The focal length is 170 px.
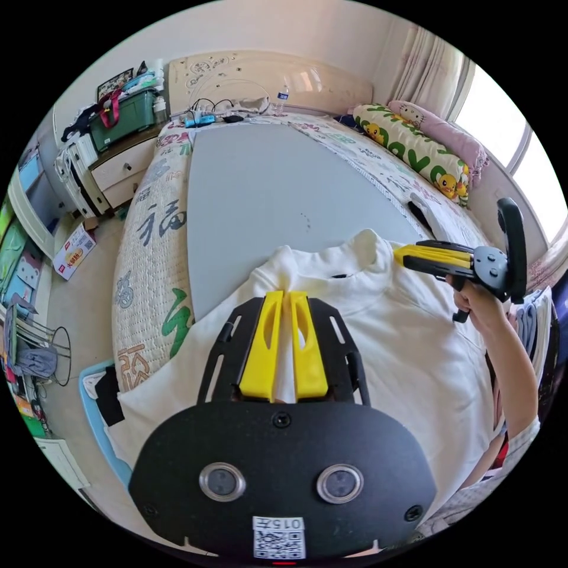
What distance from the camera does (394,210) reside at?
296 mm

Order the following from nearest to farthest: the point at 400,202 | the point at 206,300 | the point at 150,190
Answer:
the point at 206,300 → the point at 150,190 → the point at 400,202

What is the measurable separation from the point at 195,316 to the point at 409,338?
0.241 metres

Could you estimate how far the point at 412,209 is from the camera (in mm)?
324

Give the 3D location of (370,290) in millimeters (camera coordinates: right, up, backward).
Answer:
(100, -1, -182)

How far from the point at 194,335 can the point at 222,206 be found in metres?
0.190

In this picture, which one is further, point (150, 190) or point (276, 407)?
point (150, 190)

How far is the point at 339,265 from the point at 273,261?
0.082 meters

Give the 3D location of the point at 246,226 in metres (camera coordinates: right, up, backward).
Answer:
(-0.053, 0.085, -0.212)

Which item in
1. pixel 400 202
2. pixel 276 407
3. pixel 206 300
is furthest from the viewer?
pixel 400 202

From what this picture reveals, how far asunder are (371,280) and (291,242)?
0.111 metres

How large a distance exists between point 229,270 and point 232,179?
21.0 centimetres

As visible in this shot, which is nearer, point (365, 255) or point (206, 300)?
point (206, 300)

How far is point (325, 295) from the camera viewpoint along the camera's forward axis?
0.566 feet

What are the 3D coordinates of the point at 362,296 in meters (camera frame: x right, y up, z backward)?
(0.088, -0.008, -0.179)

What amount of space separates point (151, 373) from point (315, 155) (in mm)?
566

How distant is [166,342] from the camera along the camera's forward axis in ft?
0.494

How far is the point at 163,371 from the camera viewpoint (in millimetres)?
132

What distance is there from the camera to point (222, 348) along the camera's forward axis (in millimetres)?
77

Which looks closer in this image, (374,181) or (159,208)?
(159,208)

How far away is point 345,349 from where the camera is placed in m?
0.076

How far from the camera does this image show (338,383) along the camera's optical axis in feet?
0.202

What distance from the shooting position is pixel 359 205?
0.896 ft
